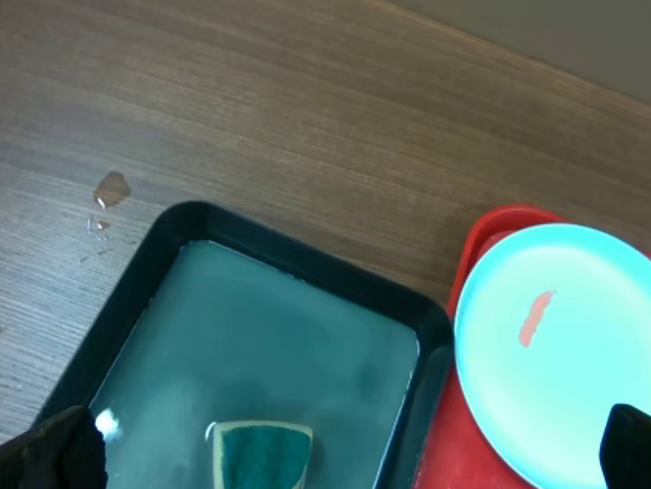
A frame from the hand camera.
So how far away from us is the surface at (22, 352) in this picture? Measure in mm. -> About 293 millimeters from the camera.
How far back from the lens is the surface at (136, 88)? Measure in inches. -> I'd say 15 inches.
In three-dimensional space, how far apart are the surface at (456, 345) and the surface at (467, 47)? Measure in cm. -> Estimated: 27 centimeters.
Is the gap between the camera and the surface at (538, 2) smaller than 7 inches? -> no
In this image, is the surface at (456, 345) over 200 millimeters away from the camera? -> yes
